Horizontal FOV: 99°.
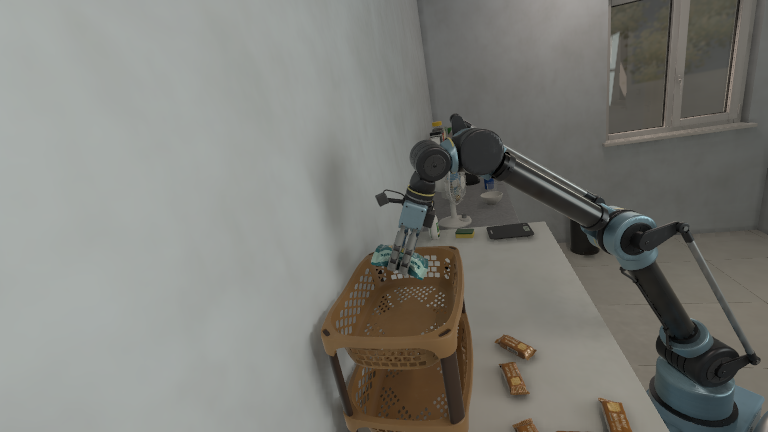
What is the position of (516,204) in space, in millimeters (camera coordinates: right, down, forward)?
(1369, -119, 3440)

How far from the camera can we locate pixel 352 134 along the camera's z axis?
106.2 cm

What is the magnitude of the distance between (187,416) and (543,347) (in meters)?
0.926

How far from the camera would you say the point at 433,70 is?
3191 millimetres

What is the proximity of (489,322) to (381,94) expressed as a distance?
1.027 metres

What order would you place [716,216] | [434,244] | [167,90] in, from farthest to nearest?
[716,216] > [434,244] > [167,90]

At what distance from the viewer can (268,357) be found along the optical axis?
56.2cm

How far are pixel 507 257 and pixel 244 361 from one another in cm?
129.0

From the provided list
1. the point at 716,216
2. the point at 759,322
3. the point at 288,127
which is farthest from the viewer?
the point at 716,216

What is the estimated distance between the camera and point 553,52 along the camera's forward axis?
292.1 centimetres

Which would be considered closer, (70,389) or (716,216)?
(70,389)

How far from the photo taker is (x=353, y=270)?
3.149 feet

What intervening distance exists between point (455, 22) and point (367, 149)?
97.15 inches

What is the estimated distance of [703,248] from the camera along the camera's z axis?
2897 millimetres

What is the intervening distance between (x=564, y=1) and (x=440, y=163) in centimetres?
302.7

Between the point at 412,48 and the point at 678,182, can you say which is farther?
the point at 678,182

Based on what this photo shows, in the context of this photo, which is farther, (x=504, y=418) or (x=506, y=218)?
(x=506, y=218)

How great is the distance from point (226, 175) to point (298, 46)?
0.424 metres

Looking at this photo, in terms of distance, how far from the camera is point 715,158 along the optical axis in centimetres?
291.2

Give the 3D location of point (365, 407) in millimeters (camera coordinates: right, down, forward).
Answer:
(-50, 516, 898)

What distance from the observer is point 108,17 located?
0.361 m

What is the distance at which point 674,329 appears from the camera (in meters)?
0.903

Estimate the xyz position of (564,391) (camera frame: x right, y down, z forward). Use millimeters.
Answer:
(452, 440, 834)
